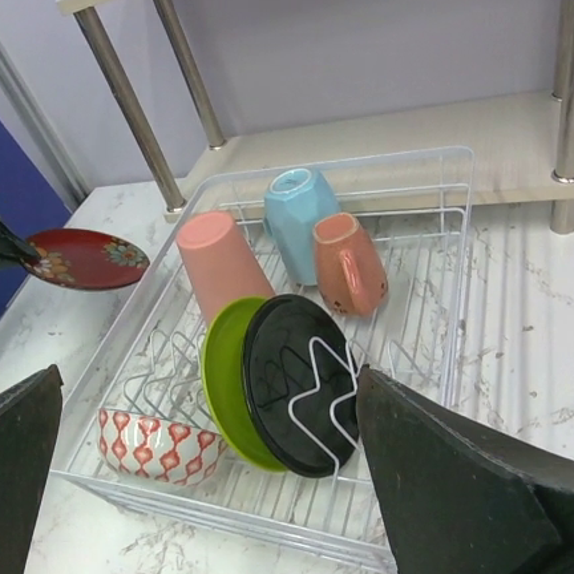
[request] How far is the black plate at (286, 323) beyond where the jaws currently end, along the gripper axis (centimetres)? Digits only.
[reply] 18.9
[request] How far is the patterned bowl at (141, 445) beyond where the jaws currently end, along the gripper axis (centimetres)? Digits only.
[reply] 9.2
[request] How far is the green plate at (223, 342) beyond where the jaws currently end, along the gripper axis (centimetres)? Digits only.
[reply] 17.4
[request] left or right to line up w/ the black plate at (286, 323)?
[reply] right
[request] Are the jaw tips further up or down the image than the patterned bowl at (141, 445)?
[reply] Up
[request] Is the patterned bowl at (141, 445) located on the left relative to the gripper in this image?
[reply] Yes
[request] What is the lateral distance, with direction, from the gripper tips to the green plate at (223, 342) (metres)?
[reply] right 0.011
